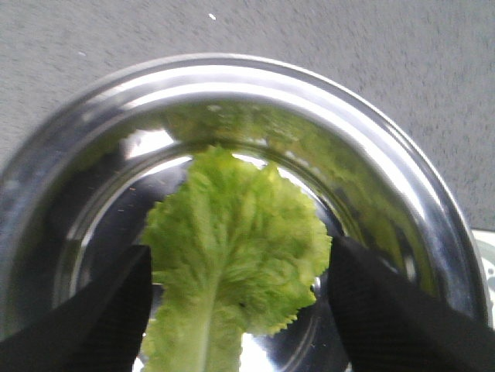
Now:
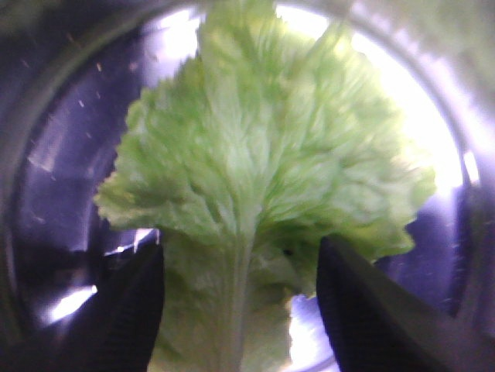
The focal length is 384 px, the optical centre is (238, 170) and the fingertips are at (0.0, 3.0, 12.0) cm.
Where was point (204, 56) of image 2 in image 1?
[190, 184]
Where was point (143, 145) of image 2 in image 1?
[155, 234]
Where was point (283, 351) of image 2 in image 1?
[234, 367]
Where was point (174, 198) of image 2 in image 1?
[171, 266]
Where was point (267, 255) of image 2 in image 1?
[226, 303]
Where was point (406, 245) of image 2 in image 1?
[311, 298]
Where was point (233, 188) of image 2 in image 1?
[206, 260]
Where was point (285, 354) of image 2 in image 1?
[235, 369]
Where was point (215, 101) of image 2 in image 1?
[196, 209]
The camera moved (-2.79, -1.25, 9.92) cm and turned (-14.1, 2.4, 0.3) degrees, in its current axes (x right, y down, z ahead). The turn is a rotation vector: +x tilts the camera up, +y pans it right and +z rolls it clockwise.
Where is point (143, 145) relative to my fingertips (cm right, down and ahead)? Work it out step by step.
Match in image 1: (155, 234)
Lens distortion: small, but the parallax is too slight for a reliable depth
Estimated depth ≈ 11.7 cm
Right of the camera = (x − centre x) × depth / focal length = (143 − 238) × 11.7 / 384 = -2.9 cm
Down from the camera = (y − centre y) × depth / focal length = (145 − 170) × 11.7 / 384 = -0.8 cm
Offset = (right, down, depth) − fingertips = (-2.9, -0.8, 11.7) − (0.0, 3.0, 12.0) = (-2.9, -3.8, -0.3) cm
Between the fingers? no
